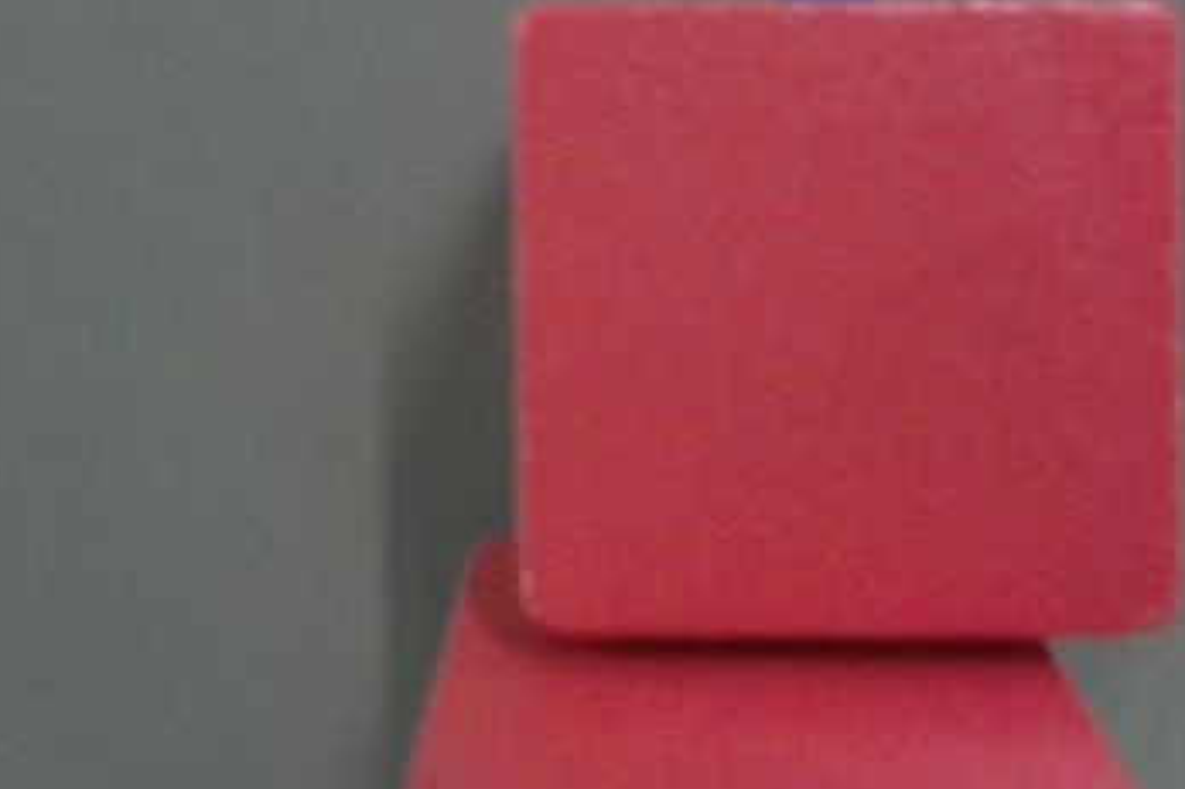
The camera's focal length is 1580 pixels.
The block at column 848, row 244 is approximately 5 cm in width.
